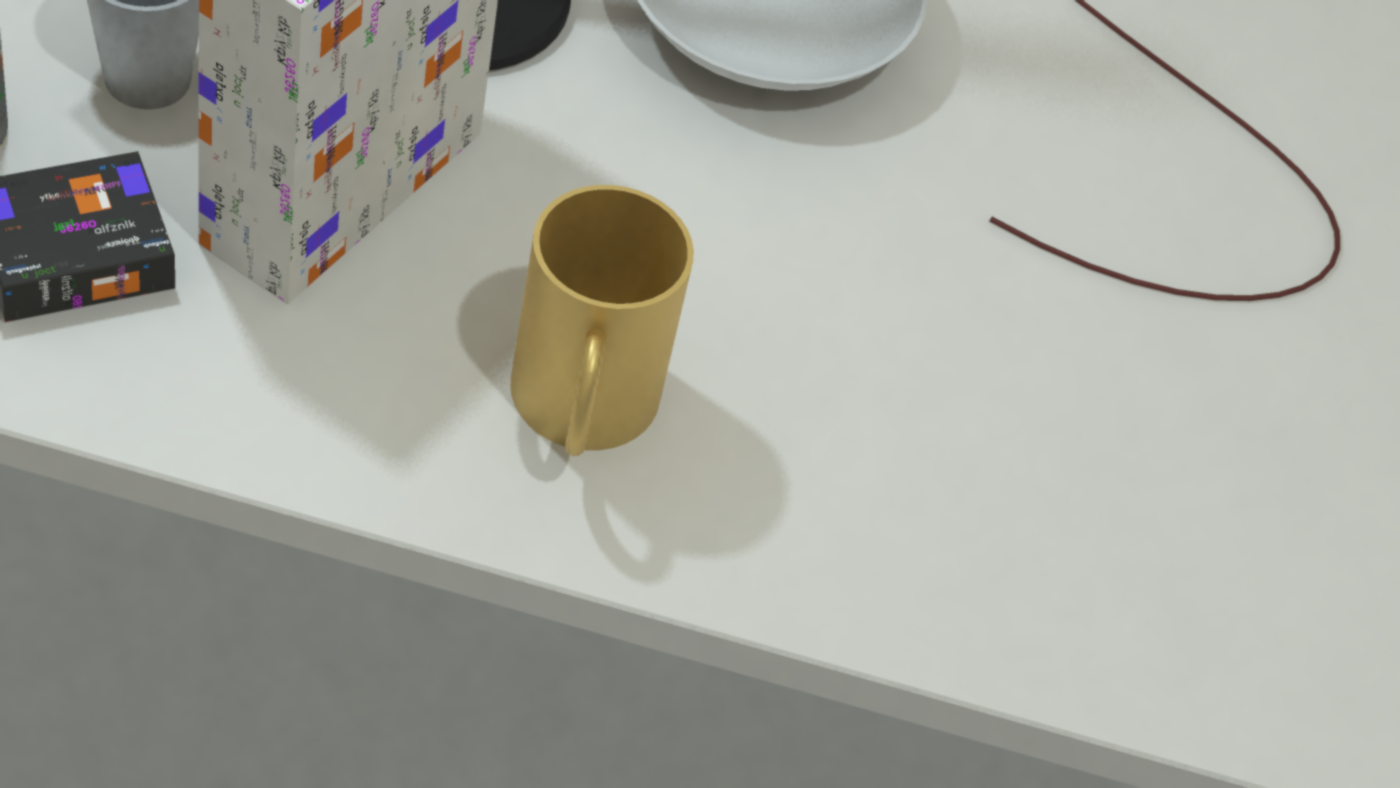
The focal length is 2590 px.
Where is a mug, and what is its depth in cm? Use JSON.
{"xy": [590, 345], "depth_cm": 122.4}
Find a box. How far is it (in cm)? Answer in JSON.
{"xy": [80, 237], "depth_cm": 130.6}
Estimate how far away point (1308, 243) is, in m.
1.48
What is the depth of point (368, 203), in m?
1.35
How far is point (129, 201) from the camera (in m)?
1.32
